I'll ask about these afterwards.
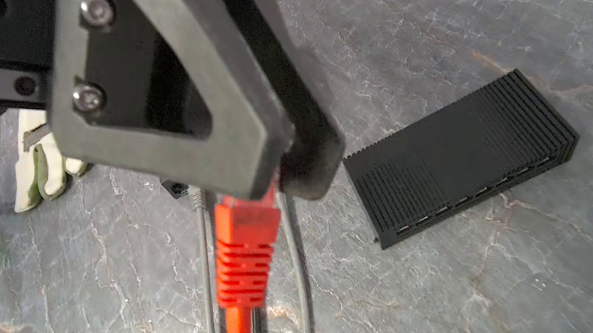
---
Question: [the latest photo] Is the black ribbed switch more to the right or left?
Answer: right

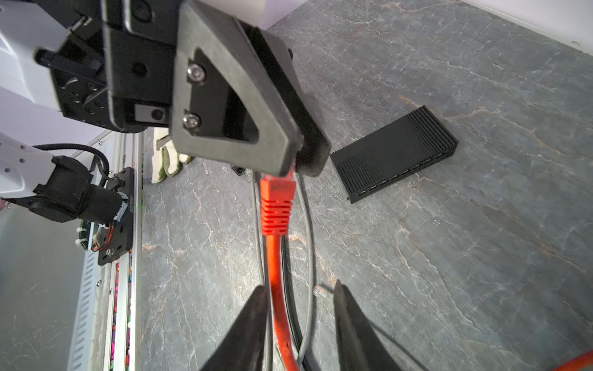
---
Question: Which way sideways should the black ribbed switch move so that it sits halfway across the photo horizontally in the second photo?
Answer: left

